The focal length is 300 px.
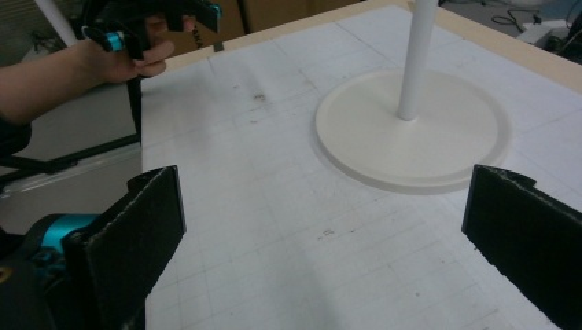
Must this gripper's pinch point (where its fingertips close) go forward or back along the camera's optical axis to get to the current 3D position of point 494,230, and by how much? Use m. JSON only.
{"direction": "back", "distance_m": 0.033}

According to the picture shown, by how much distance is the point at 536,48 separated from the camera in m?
0.44

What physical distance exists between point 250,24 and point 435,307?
71.23 inches

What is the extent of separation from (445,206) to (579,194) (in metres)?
0.11

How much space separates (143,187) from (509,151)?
337mm

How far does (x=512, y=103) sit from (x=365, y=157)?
0.649 ft

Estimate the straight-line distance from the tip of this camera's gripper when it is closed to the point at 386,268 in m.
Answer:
0.15

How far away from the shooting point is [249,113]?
399 millimetres

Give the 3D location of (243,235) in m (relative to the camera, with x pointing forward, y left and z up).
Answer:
(0.267, 0.042, -0.064)

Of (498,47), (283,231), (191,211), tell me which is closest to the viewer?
(283,231)

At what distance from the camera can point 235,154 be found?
346 millimetres

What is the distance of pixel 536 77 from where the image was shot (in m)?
0.37

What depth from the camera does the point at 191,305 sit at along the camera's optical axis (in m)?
0.23

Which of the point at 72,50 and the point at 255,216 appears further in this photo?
the point at 72,50

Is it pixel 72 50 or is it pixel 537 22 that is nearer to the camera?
pixel 72 50

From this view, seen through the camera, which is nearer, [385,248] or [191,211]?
[385,248]

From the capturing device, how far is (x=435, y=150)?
291 millimetres

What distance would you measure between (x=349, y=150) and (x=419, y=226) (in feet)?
0.33

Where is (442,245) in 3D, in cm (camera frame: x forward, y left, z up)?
(23.7, -12.1, -6.4)

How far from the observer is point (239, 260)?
0.825 feet

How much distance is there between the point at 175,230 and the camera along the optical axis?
0.280 ft

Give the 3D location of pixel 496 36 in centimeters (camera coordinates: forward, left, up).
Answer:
(48.2, -33.5, 20.9)

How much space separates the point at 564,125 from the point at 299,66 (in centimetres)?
33.4

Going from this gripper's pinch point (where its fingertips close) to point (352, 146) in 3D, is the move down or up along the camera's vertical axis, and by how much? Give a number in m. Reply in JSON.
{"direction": "up", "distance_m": 0.025}

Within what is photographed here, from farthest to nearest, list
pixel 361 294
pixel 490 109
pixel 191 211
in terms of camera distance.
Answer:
pixel 490 109 → pixel 191 211 → pixel 361 294

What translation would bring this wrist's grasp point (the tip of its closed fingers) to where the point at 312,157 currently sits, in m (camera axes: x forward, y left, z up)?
(0.213, -0.015, 0.014)

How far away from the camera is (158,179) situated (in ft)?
0.26
